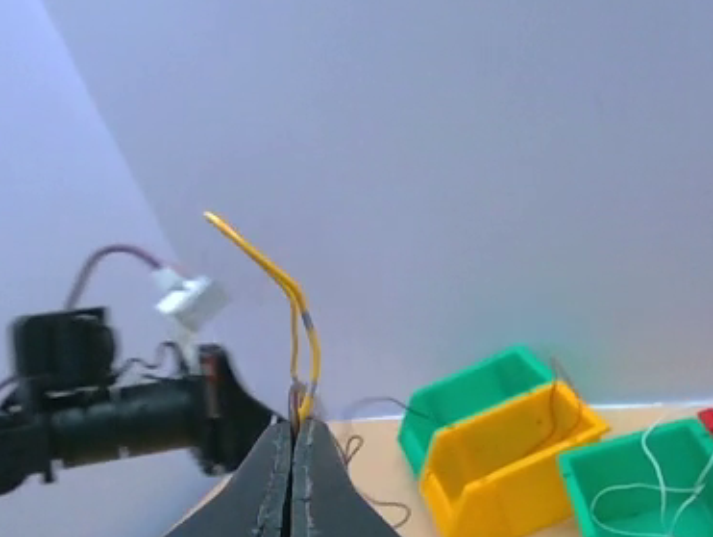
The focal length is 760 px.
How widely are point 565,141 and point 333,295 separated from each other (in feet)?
1.241

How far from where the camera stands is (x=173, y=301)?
56.9cm

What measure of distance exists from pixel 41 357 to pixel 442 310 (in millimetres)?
517

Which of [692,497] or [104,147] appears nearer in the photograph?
[692,497]

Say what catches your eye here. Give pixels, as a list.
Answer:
- yellow strand (312, 341)

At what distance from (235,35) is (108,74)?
0.240 m

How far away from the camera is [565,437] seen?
0.776 m

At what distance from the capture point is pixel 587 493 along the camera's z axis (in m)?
0.647

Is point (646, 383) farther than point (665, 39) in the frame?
Yes

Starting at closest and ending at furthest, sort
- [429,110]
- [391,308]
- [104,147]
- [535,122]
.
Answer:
1. [535,122]
2. [429,110]
3. [391,308]
4. [104,147]

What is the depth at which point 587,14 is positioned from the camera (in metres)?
0.702

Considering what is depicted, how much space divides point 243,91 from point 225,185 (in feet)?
0.461

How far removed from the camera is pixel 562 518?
68.8cm

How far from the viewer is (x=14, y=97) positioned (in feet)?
3.222

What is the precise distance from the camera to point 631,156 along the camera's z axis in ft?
2.405

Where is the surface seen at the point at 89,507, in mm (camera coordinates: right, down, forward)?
(-347, 309, 946)

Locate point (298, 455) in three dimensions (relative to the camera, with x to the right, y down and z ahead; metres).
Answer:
(-0.009, 0.030, 0.121)

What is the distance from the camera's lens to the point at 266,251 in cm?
104.1
